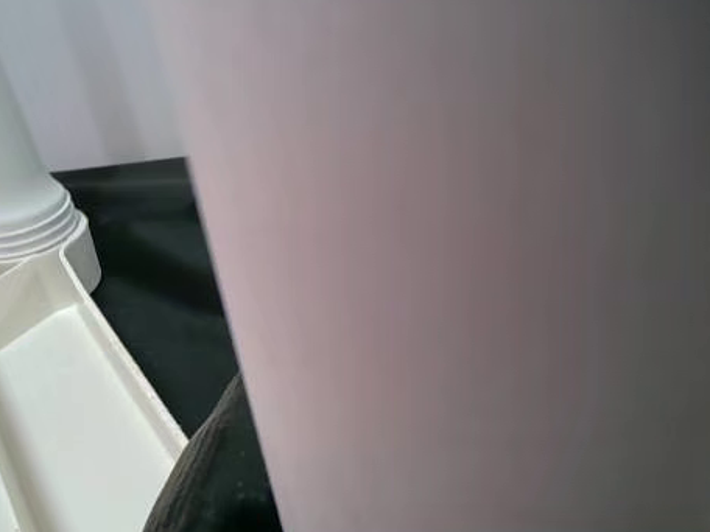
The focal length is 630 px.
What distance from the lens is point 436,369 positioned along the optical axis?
51 mm

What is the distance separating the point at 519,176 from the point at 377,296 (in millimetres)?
14

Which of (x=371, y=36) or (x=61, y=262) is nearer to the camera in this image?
(x=371, y=36)

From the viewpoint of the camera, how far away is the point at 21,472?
31.3 cm

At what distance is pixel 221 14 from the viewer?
0.046 meters

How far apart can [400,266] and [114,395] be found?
346 mm

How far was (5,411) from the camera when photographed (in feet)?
1.157

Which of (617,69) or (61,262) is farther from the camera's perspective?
(61,262)

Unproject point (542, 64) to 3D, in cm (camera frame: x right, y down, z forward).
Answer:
(1.2, -1.3, 4.0)

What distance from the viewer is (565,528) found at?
2.25 inches

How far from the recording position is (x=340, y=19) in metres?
0.042

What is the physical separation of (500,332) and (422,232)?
10 mm

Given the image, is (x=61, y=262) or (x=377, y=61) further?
(x=61, y=262)

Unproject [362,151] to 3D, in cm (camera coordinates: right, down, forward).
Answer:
(0.1, -0.8, 4.5)

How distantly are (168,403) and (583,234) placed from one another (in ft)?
1.119

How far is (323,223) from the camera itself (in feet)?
0.160

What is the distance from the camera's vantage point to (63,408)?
1.155 feet

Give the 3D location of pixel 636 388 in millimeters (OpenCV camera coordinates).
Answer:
(23, 10, 50)

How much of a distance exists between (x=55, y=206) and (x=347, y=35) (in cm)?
44.1

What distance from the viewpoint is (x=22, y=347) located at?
0.403 metres
